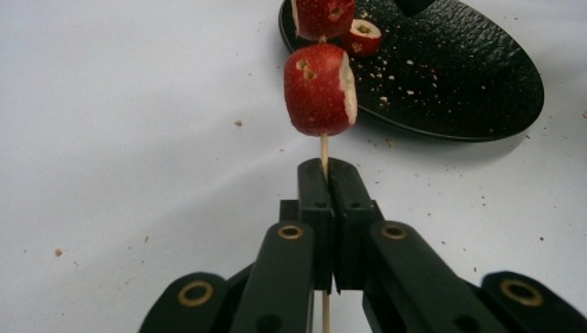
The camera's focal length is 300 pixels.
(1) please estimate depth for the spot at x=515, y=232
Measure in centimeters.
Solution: 16.9 cm
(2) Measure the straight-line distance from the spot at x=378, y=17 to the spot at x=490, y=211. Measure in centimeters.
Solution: 19.0 cm
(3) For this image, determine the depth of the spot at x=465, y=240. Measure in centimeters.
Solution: 16.1 cm
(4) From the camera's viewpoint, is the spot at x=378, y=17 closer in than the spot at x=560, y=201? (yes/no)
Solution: No
